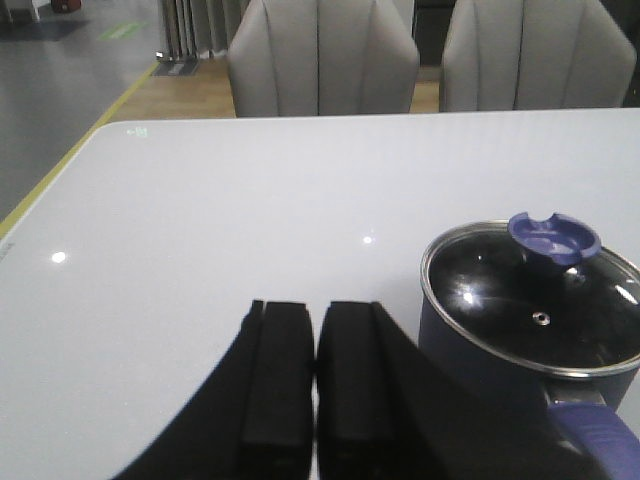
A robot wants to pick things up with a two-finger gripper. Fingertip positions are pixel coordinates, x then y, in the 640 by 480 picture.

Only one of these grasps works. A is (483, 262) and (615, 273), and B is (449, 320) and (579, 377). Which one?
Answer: A

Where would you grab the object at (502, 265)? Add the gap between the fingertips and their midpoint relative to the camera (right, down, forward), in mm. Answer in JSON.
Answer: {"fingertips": [[486, 252], [608, 289]], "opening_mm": 82, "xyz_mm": [159, 37, 352]}

